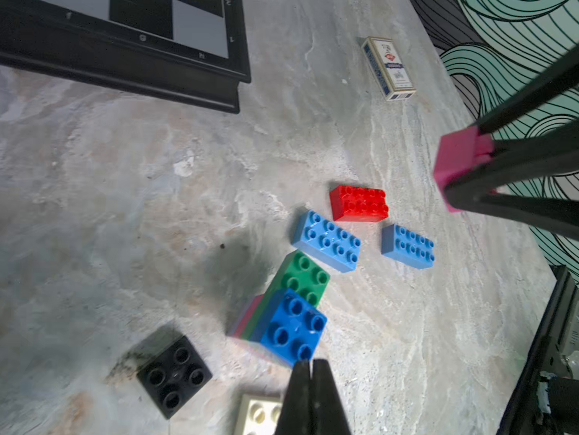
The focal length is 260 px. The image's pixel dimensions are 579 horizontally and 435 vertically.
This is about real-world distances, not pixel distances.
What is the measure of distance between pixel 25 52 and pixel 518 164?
0.30 meters

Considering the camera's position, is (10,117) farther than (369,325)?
No

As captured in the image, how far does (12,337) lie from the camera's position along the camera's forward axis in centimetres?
15.4

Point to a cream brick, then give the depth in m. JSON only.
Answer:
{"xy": [255, 423], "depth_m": 0.168}

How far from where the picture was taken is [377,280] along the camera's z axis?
0.27 meters

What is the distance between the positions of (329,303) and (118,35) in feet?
0.83

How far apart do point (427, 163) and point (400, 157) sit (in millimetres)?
59

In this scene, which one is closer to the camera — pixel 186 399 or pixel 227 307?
pixel 186 399

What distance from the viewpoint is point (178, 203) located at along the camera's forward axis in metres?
0.21

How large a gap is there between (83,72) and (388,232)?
302 mm

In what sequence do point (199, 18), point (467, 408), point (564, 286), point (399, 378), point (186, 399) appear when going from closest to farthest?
point (186, 399)
point (199, 18)
point (399, 378)
point (467, 408)
point (564, 286)

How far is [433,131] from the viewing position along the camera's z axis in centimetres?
41.7

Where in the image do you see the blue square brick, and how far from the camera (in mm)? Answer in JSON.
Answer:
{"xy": [292, 327], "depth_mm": 139}

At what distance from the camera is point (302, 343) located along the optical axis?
0.447 ft

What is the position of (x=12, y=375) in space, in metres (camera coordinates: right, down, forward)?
(-0.150, 0.080, 0.150)

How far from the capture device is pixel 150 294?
18.7 cm

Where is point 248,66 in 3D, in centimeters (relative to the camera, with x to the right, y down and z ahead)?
(-3.4, -12.2, 23.1)

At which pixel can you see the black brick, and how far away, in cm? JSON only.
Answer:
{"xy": [173, 373], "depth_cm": 16.1}

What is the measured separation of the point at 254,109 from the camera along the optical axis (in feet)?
0.89

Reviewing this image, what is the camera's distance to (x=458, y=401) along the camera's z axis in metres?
0.27
